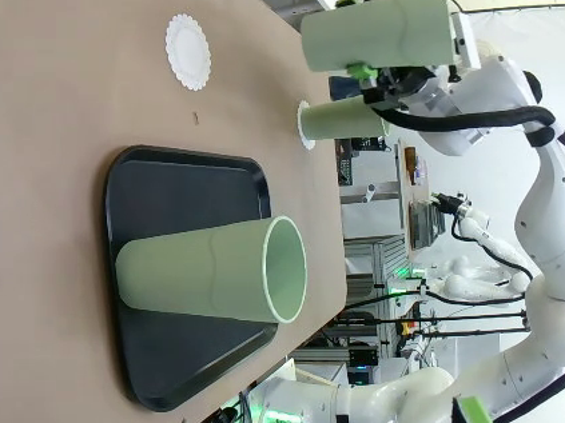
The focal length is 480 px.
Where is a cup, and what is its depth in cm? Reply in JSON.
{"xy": [243, 270], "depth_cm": 35.2}
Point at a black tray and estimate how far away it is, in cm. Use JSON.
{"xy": [163, 191], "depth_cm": 49.5}
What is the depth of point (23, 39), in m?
0.299
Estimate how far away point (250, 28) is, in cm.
72.7
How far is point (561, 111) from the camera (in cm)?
304.4
